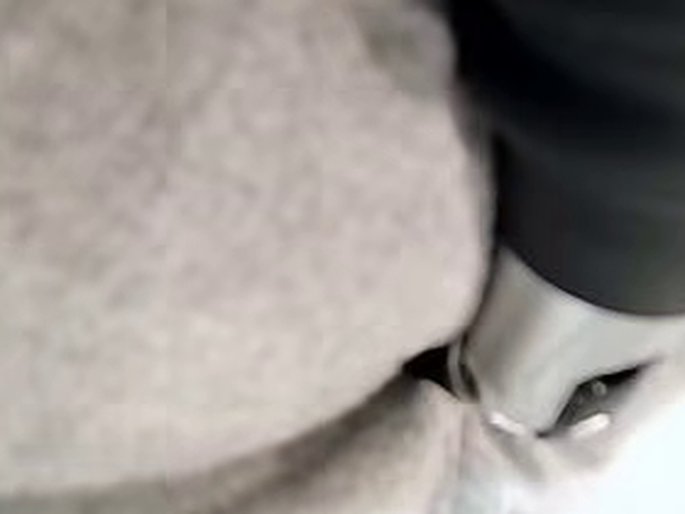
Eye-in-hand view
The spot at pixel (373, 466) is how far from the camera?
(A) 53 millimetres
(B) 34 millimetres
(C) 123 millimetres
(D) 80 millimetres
D
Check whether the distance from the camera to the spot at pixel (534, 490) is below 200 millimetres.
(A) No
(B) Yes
B
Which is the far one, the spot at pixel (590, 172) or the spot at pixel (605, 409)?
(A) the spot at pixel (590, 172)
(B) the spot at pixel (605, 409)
B
